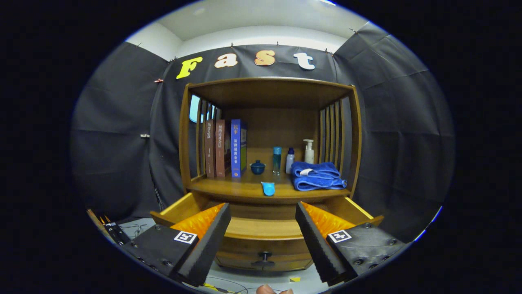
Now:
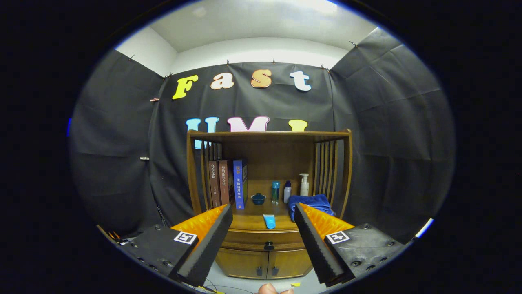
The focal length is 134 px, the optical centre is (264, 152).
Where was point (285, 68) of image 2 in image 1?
[289, 50]
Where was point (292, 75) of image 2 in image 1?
[295, 55]
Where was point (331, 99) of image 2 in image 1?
[335, 78]
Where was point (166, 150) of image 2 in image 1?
[167, 127]
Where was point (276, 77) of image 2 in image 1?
[279, 56]
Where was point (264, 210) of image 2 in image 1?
[263, 179]
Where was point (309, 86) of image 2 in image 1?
[313, 66]
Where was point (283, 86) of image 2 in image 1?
[287, 65]
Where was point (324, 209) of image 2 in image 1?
[332, 177]
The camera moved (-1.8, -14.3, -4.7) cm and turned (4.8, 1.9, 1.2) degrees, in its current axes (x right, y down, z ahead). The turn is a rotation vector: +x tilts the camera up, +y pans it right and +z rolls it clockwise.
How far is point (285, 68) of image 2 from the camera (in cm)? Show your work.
Match in image 1: (289, 50)
Lens distortion: too large to triangulate
Depth ≈ 112.9 cm
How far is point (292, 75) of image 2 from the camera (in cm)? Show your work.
Match in image 1: (295, 55)
Lens distortion: too large to triangulate
Depth ≈ 110.7 cm
